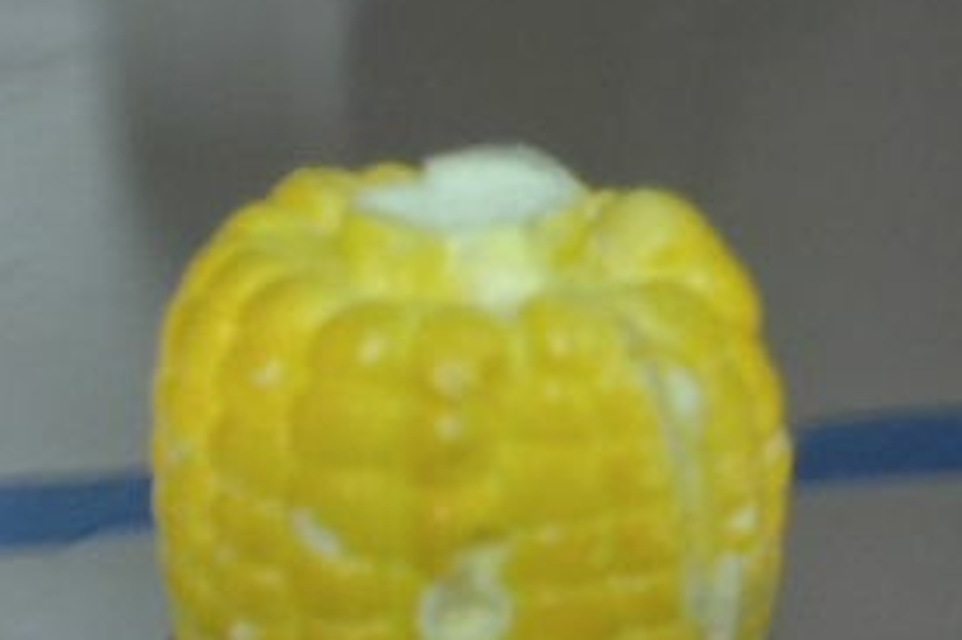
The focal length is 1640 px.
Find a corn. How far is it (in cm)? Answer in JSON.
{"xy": [474, 449], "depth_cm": 11.7}
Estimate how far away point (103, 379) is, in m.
0.207
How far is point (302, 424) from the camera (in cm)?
11.9
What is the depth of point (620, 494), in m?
0.119
